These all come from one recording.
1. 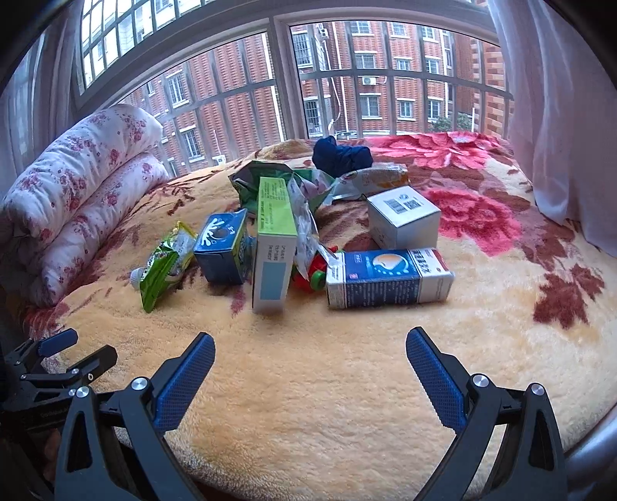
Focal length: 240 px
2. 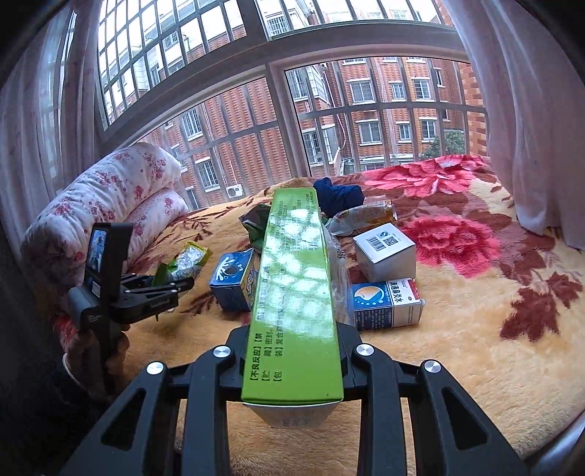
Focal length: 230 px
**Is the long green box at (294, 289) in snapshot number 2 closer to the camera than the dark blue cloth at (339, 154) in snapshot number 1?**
Yes.

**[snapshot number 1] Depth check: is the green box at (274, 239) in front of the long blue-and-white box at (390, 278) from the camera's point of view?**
Yes.

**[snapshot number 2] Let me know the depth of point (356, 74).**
Approx. 21.2 in.

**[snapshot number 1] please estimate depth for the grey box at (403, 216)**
Approx. 8.7 in.

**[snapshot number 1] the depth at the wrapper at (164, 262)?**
Approx. 8.7 in.

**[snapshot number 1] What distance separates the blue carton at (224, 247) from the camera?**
Approx. 9.2 in.

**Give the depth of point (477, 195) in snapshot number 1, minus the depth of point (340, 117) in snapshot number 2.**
-12.2 in.

